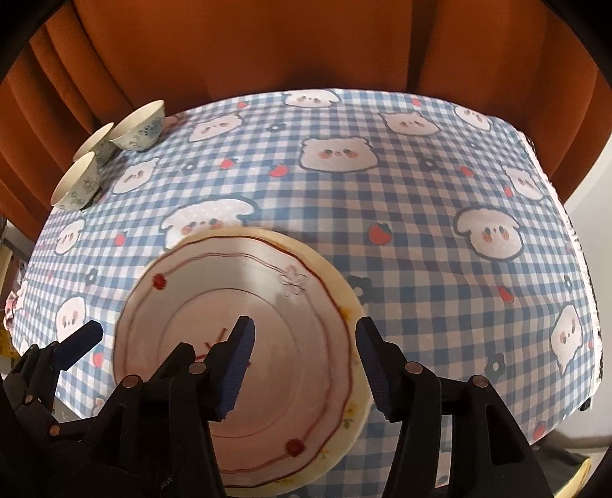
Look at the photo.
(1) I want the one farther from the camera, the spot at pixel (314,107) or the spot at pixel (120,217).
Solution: The spot at pixel (314,107), by depth.
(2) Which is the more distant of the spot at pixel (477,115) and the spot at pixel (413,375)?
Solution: The spot at pixel (477,115) is more distant.
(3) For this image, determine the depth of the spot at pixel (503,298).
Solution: Roughly 17cm.
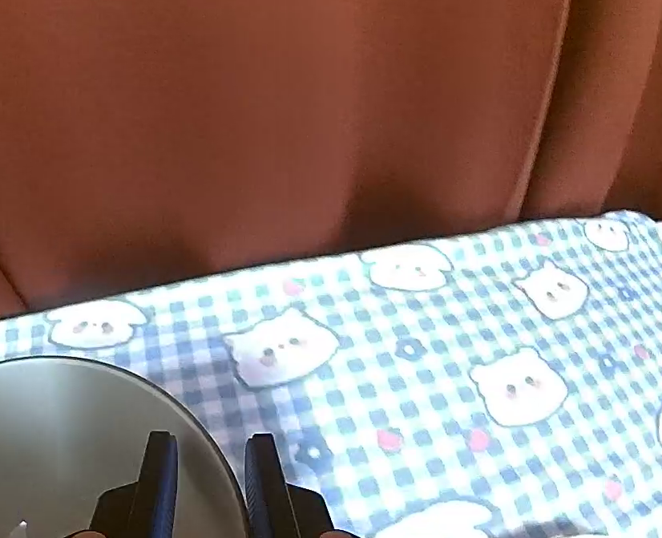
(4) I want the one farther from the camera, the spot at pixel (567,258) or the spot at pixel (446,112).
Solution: The spot at pixel (567,258), by depth.
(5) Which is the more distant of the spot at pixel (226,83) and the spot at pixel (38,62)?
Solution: The spot at pixel (226,83) is more distant.
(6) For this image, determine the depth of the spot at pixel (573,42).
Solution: Roughly 48cm.
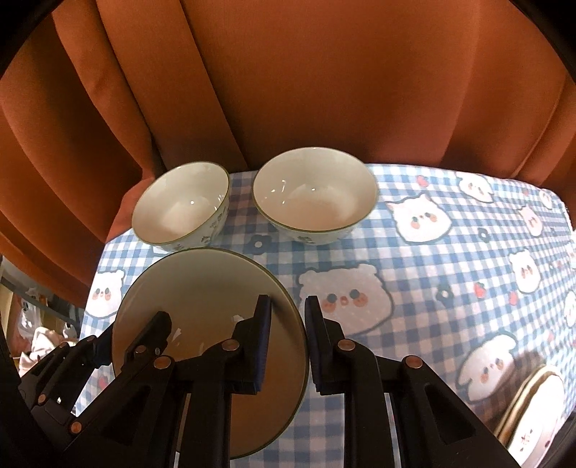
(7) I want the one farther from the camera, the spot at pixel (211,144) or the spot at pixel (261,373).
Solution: The spot at pixel (211,144), by depth.
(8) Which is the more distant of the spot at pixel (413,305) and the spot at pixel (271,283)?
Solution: The spot at pixel (413,305) is more distant.
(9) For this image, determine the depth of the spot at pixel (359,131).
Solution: Roughly 27cm.
